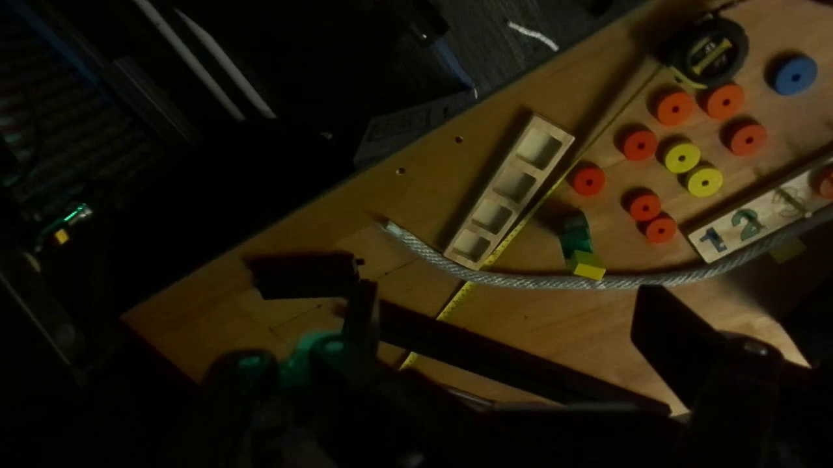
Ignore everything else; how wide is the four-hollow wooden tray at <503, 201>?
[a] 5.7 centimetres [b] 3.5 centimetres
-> [a] 5.7 centimetres
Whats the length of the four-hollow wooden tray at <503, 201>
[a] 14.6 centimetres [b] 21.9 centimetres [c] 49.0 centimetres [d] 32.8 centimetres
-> [b] 21.9 centimetres
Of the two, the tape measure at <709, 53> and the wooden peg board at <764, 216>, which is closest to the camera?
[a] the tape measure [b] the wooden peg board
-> [a] the tape measure
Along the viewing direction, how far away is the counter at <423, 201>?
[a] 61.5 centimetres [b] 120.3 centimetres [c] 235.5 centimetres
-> [a] 61.5 centimetres
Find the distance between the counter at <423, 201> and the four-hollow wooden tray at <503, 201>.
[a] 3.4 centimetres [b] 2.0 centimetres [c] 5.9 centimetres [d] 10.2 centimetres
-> [d] 10.2 centimetres
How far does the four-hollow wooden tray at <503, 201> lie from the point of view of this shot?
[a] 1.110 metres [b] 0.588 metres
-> [b] 0.588 metres
